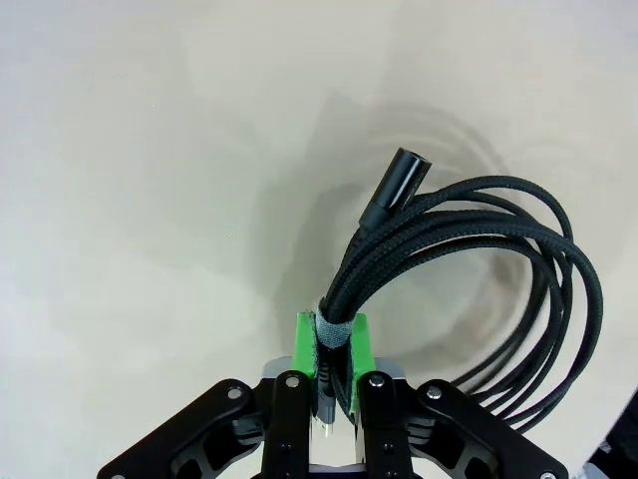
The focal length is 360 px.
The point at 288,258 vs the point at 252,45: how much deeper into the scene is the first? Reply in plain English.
Something like 34 mm.
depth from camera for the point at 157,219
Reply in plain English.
The depth is 161 mm.
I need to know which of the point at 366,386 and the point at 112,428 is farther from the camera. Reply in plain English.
I think the point at 112,428.
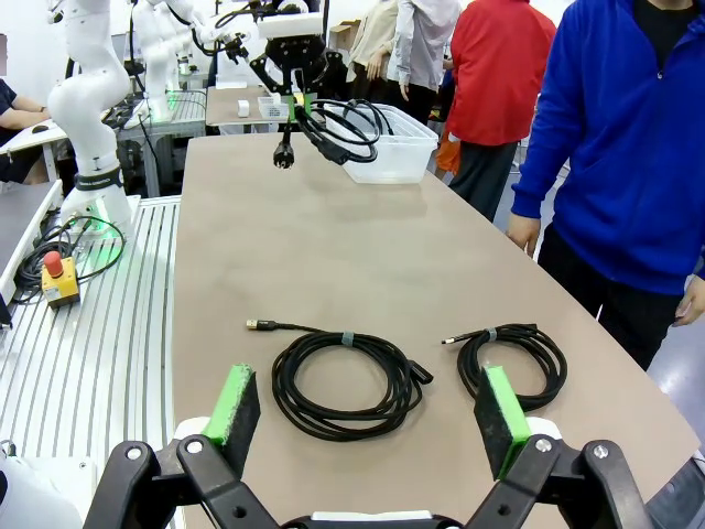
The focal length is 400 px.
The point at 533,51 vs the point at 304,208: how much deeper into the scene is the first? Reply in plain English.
Something like 698 mm.
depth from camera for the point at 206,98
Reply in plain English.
The depth is 2287 mm.
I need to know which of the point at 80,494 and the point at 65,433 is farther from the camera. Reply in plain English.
I think the point at 65,433.
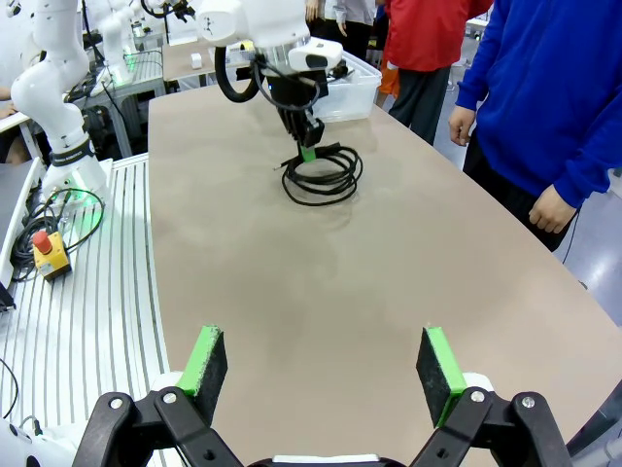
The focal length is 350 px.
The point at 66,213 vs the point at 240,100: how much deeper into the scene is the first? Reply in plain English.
Something like 213 mm.
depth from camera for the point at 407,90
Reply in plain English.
The depth is 1817 mm.
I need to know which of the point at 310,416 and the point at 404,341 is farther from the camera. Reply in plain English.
I think the point at 404,341.
